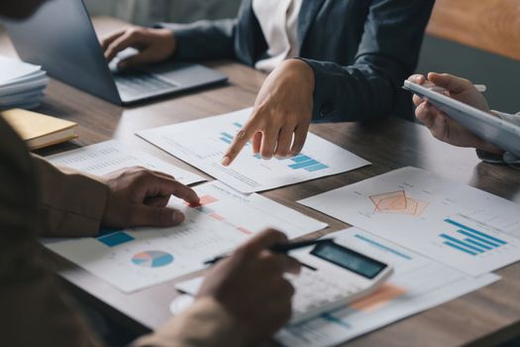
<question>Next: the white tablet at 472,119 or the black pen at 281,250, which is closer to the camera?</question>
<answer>The black pen.</answer>
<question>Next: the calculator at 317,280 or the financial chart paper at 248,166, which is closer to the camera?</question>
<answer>The calculator.</answer>
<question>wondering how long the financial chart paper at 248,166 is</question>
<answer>1.0 ft.</answer>
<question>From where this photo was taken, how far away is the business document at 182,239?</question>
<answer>5.0 ft.</answer>
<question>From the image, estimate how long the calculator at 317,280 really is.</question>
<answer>0.8 ft.</answer>
